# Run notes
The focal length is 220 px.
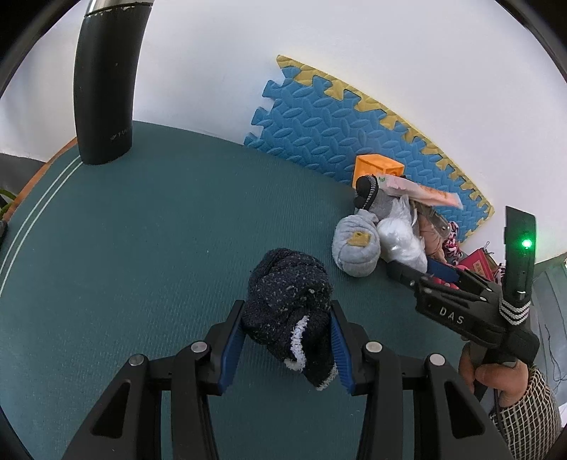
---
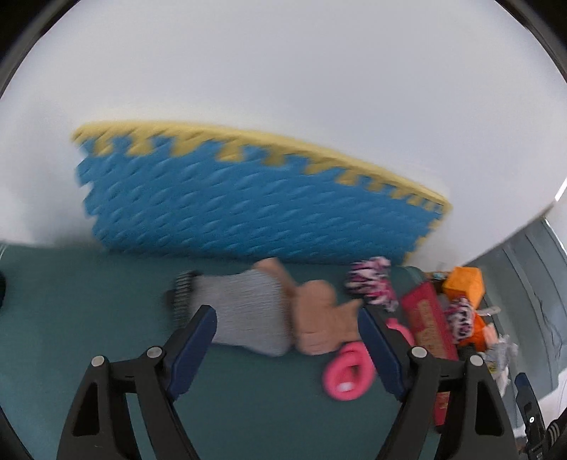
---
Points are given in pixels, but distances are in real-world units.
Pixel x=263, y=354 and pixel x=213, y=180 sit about 16.9 cm from each other.
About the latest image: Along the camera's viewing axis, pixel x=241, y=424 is 11.7 cm out.
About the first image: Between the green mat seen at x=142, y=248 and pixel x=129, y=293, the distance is 3.5 cm.
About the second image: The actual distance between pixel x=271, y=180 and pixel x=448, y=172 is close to 36.4 cm.
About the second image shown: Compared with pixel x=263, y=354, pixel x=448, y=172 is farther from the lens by 16.8 cm.
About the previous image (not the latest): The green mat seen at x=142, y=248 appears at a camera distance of 13.1 cm.
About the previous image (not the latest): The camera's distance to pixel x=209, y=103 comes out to 25.4 cm.
